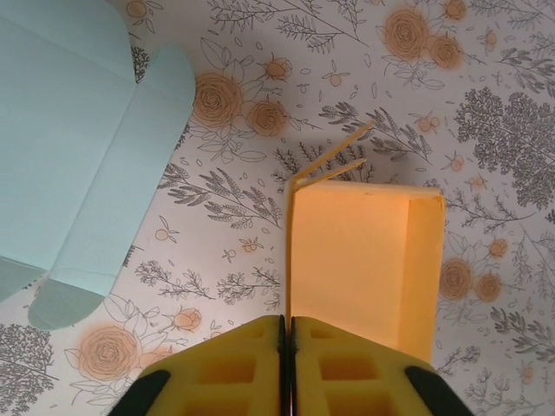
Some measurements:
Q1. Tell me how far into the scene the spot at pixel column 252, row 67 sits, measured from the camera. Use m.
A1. It's 0.25 m away.

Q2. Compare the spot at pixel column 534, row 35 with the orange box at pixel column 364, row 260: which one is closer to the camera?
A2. That's the orange box at pixel column 364, row 260.

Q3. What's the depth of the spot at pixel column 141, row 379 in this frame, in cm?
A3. Its depth is about 6 cm.

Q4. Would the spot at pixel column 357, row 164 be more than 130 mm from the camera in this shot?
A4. yes

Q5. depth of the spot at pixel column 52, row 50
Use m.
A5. About 0.22 m.

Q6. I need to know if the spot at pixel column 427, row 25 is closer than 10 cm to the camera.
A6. no

